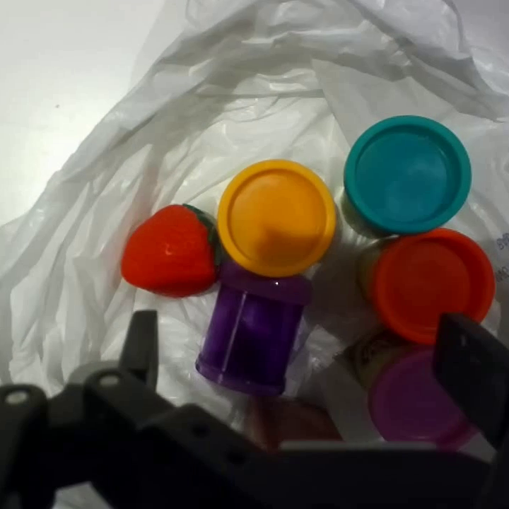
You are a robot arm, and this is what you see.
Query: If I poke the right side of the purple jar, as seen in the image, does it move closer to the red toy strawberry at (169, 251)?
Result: Yes.
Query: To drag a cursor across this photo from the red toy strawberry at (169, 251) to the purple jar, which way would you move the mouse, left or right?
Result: Right.
